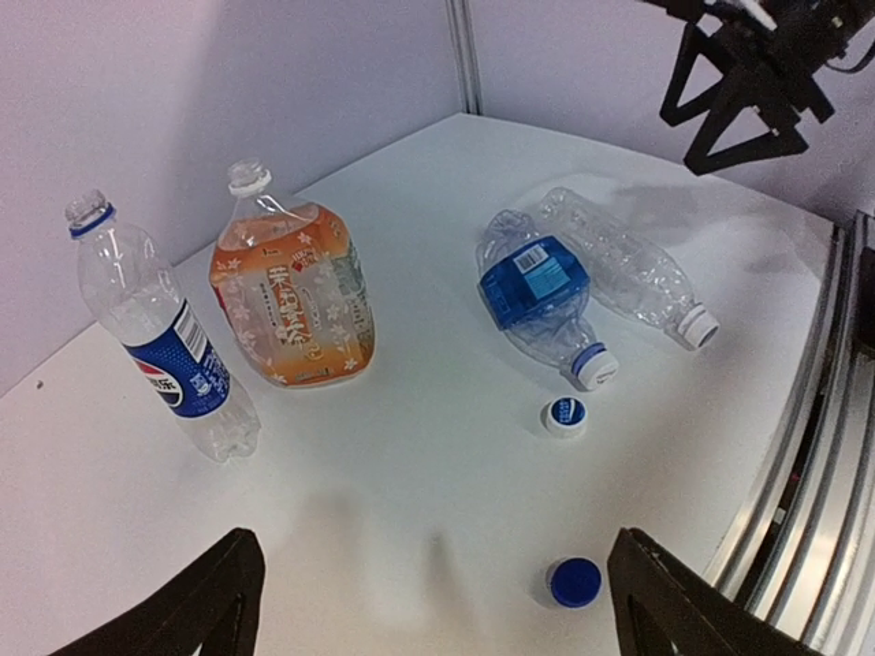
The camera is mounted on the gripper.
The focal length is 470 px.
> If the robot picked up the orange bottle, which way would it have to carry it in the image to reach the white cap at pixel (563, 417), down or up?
down
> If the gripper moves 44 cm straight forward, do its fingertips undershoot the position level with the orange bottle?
nope
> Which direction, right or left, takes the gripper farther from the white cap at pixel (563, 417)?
left
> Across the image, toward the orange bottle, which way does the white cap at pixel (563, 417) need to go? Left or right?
left
